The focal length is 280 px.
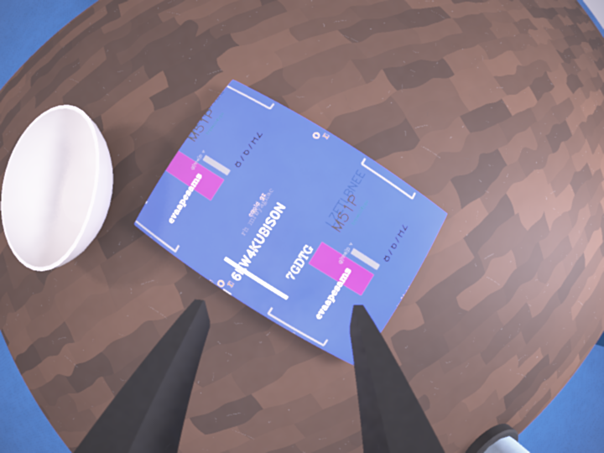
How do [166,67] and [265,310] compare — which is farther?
[166,67]

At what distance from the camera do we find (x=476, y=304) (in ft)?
0.787

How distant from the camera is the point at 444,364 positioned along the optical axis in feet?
0.770

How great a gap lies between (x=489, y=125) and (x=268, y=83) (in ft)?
0.813

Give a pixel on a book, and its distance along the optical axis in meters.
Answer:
(290, 219), 0.220 meters

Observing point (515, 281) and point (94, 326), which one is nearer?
point (94, 326)

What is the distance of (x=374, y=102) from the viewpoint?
0.808ft

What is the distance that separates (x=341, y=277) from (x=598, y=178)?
47.5 centimetres

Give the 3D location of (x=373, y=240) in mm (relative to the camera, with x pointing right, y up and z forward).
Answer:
(59, -11, 223)

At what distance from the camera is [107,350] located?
21.8 cm

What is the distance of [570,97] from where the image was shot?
271mm

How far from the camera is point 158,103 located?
0.235 metres

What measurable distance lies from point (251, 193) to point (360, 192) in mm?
89

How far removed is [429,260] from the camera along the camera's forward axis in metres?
0.240

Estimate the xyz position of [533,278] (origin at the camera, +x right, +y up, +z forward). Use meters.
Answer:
(0.275, -0.061, 0.246)

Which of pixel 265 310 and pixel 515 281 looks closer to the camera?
pixel 265 310

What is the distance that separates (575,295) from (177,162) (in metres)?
0.518

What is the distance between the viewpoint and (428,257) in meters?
0.240

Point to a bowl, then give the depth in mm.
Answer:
(56, 189), 218 mm
